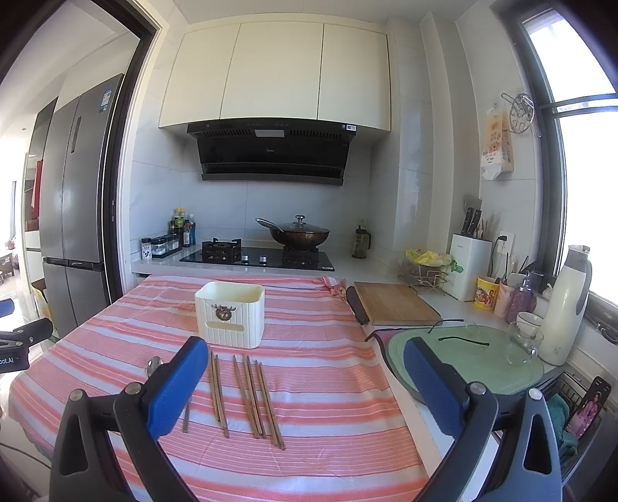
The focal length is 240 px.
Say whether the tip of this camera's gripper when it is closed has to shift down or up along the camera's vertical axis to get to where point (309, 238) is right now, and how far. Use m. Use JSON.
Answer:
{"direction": "up", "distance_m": 0.177}

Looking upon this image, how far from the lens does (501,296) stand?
62.3cm

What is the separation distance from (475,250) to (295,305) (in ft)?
2.33

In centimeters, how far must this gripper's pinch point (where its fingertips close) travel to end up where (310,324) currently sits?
57.8

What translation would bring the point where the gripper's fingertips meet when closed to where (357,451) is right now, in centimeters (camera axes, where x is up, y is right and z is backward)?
(-24.7, 8.0, -14.8)

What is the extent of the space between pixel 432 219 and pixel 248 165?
41.55 inches

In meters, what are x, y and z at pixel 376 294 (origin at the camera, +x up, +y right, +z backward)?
(-0.091, 0.239, -0.763)

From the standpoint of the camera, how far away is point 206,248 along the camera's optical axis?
3.907 ft

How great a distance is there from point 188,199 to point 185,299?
962mm

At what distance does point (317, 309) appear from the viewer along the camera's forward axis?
2.607ft

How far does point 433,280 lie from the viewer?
0.88 metres

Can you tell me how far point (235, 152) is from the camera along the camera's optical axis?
1229mm

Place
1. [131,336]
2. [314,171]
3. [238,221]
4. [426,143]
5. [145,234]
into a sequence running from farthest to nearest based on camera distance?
[238,221] → [314,171] → [145,234] → [426,143] → [131,336]

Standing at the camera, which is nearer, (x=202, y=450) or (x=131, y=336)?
(x=202, y=450)

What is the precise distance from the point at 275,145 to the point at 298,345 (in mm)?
1099

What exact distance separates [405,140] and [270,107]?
0.68 meters

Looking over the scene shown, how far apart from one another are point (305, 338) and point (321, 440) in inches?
12.58

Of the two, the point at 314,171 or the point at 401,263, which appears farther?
the point at 314,171

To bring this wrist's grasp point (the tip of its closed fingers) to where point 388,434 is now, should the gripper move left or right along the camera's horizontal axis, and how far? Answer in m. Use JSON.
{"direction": "right", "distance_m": 0.137}

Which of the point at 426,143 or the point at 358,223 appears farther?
the point at 358,223

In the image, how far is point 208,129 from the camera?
101.0 centimetres

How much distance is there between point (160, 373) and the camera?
0.08m

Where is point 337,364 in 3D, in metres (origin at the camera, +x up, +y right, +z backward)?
(-0.222, 0.073, -0.506)

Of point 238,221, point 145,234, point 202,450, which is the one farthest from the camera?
point 238,221

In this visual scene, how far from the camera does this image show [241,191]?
145.2 cm

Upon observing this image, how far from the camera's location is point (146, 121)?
0.85m

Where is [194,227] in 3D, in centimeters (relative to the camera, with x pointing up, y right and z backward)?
(26.3, -74.1, -145.8)
